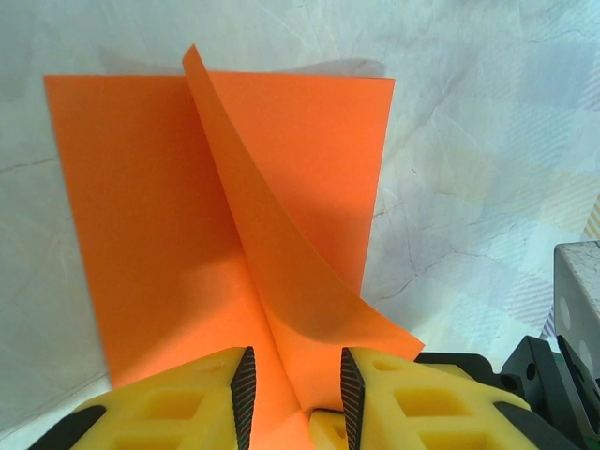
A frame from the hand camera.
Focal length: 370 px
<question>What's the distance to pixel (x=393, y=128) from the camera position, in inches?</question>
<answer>5.2 inches.</answer>
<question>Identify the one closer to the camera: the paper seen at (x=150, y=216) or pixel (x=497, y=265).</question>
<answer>The paper seen at (x=150, y=216).</answer>
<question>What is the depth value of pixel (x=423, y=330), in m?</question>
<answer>0.220 meters.</answer>
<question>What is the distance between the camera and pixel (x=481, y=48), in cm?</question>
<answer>15.4 centimeters.</answer>
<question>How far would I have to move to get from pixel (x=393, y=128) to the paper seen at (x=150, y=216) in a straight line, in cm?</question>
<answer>9.0 centimeters.</answer>
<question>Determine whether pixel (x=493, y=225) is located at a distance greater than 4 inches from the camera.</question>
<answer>Yes.</answer>
